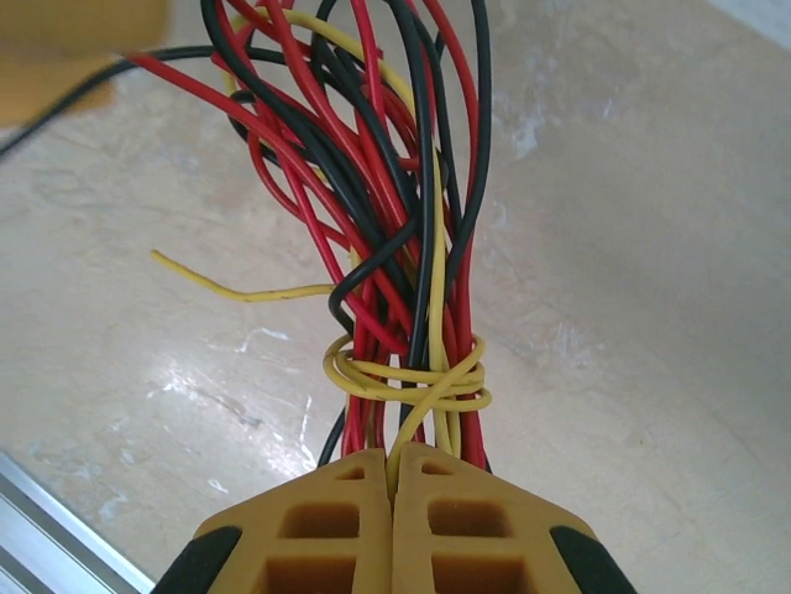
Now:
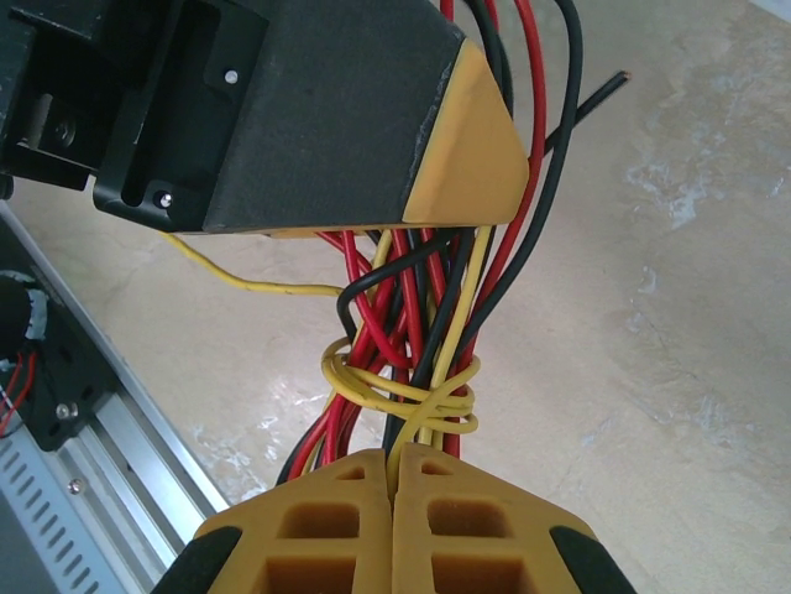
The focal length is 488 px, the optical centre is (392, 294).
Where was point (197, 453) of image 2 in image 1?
[37, 474]
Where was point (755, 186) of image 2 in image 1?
[588, 109]
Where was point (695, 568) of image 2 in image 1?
[564, 487]
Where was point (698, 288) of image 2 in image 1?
[546, 218]
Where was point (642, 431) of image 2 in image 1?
[506, 366]
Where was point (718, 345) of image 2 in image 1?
[568, 272]
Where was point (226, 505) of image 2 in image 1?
[82, 523]
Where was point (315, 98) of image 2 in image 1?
moved
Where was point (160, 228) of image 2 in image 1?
moved
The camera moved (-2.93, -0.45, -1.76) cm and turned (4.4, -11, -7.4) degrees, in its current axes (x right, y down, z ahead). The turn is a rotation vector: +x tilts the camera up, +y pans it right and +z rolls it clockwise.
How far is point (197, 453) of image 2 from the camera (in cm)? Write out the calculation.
Same point in image 1: (37, 474)
Lens distortion: small
Corrected for the turn = (37, 474) rotated by (-4.4, 11, 7.4) degrees = (137, 457)
Disparity in x = 137 - 197 = -60 px
Pixels from centre = 137 - 392 = -255 px
Depth = (focal length * move right - pixels from centre * move ahead) / disparity = (488 * (-2.93) - (-255) * (-1.76)) / (-60) = (-1429.84 - 448.8) / (-60) = -1878.64 / (-60) = 31.3 cm
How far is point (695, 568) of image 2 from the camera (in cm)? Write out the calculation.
Same point in image 1: (564, 487)
Lens distortion: small
Corrected for the turn = (564, 487) rotated by (-4.4, 11, 7.4) degrees = (654, 582)
Disparity in x = 654 - 695 = -41 px
Pixels from centre = 654 - 392 = 262 px
Depth = (focal length * move right - pixels from centre * move ahead) / disparity = (488 * (-2.93) - 262 * (-1.76)) / (-41) = (-1429.84 - (-461.12)) / (-41) = -968.72 / (-41) = 23.6 cm
